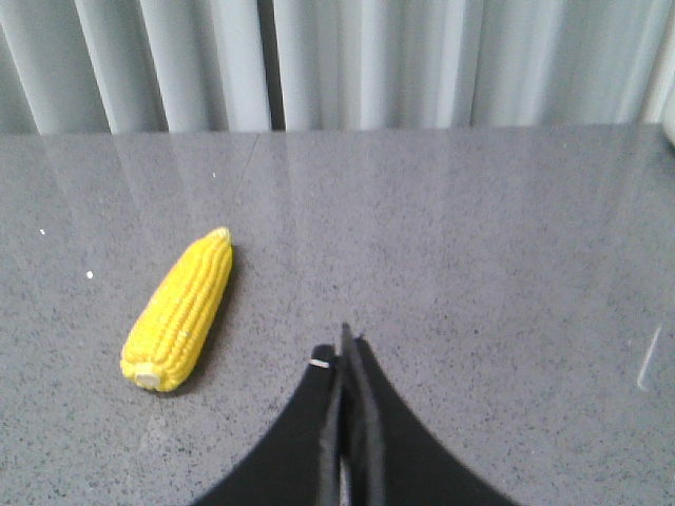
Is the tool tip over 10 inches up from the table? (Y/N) N.
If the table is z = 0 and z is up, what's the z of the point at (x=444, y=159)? 0.0 inches.
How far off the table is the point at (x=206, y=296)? 1.4 inches.
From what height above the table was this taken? 11.8 inches.
